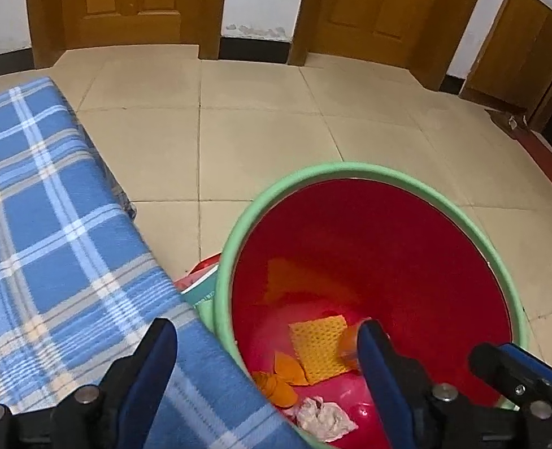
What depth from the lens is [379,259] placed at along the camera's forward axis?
14.58 inches

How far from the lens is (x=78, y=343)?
0.145 metres

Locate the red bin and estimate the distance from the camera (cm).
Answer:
(366,246), 36.2 cm

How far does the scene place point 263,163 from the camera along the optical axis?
112.2 centimetres

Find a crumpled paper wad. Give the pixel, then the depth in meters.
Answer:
[324,418], 0.354 meters

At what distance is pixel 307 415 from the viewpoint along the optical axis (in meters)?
0.350

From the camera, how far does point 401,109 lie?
159.6 centimetres

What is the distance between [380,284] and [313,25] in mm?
1564

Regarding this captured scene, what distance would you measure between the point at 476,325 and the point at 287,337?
0.793 ft

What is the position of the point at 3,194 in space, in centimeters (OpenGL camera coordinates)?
(-19.6, 2.3, -19.4)

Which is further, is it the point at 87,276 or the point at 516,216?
the point at 516,216

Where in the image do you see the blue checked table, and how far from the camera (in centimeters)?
(10, 223), 18.0 centimeters

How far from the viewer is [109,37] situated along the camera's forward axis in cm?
152.7

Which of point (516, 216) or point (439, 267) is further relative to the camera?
point (516, 216)

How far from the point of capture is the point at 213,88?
138.9cm

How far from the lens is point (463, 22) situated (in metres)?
1.527

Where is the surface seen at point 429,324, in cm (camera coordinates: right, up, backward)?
(17.0, -11.0, -34.7)

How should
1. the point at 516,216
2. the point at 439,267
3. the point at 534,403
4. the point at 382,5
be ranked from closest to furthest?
the point at 534,403 → the point at 439,267 → the point at 516,216 → the point at 382,5

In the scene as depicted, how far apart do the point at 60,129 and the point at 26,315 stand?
0.169 meters

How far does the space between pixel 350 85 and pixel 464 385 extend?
1651 mm
